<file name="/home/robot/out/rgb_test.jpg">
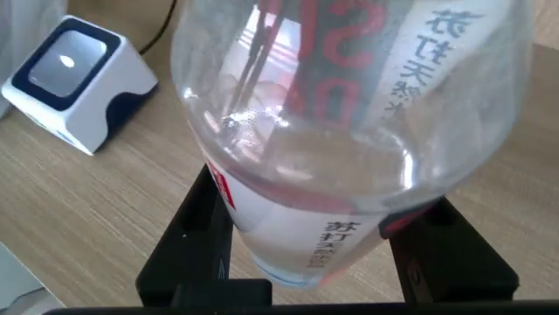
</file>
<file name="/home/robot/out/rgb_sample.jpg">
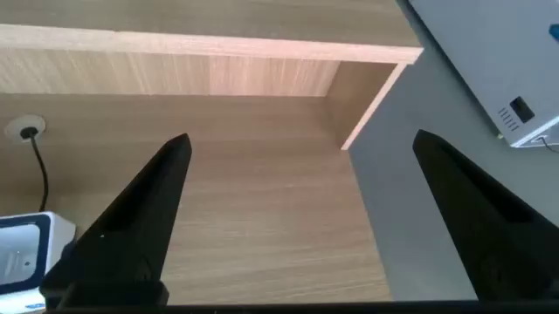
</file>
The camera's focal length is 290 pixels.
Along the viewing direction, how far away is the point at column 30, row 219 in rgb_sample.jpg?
14.1 inches

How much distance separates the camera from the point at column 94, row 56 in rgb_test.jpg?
11.3 inches

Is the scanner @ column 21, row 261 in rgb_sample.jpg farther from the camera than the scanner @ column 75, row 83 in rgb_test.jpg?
Yes

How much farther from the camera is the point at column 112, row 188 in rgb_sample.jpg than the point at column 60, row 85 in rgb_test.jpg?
7.0 inches

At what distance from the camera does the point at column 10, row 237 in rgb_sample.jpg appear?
13.9 inches

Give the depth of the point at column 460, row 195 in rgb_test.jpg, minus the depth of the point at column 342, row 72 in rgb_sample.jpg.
-12.5 inches

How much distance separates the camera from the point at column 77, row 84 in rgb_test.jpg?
10.8 inches

